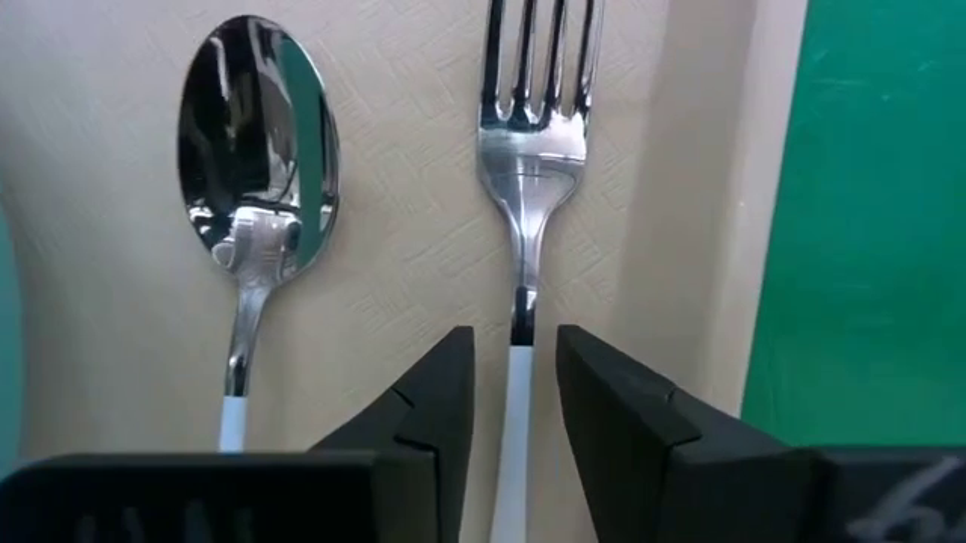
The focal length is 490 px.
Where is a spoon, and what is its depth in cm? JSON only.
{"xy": [255, 159], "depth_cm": 10.5}
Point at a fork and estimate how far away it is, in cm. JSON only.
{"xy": [535, 122], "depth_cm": 11.1}
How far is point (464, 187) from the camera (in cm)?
11.8
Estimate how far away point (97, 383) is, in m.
0.121
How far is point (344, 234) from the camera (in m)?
0.118
